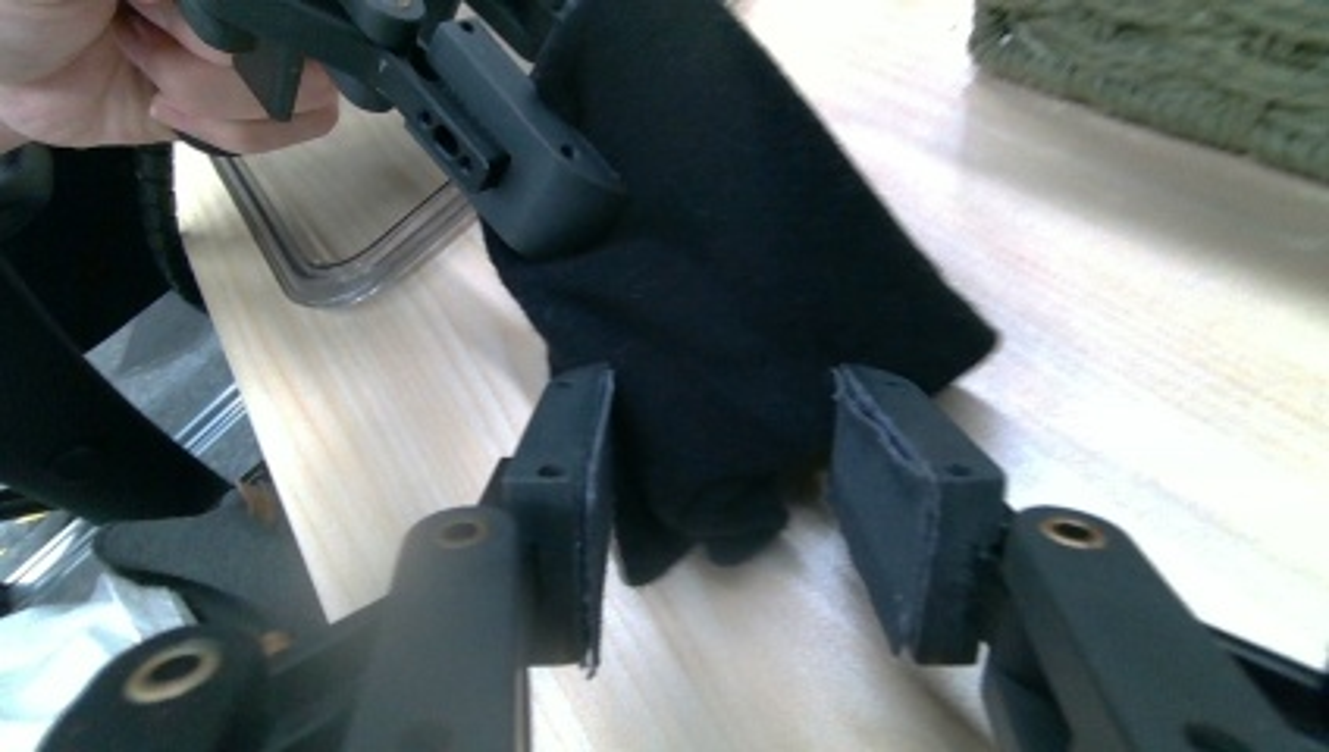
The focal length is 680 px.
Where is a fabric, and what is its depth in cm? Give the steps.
Pixel: (753, 280)
Edges: (553, 372), (832, 143)
Size in pixels = sqrt((832 - 553)**2 + (372 - 143)**2) = 361 px
Real size ~ 6.2 cm
Distance = focal length * real size / size in pixels = 680 * 6.2 / 361 = 11.7 cm
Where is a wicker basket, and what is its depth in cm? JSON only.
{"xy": [1205, 70], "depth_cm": 12.6}
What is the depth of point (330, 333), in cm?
20.0
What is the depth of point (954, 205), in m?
0.149
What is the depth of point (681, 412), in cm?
11.3
